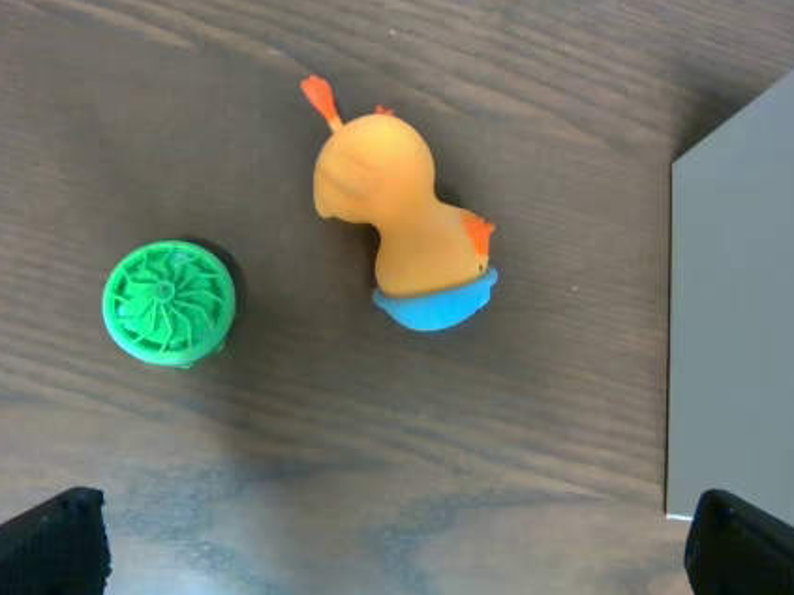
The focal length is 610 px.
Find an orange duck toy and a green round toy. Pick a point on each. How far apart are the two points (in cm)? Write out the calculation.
Orange duck toy: at (374, 171), depth ≈ 25.1 cm
Green round toy: at (169, 286), depth ≈ 24.4 cm
Difference in the image plane ≈ 9.5 cm
Depth difference = 25.1 - 24.4 = 0.7 cm
Distance = √(difference in the image plane² + depth difference²) = √(9.5² + 0.7²) = 9.5 cm
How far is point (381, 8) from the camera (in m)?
0.33
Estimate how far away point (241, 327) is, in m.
0.27
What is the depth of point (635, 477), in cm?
28.7
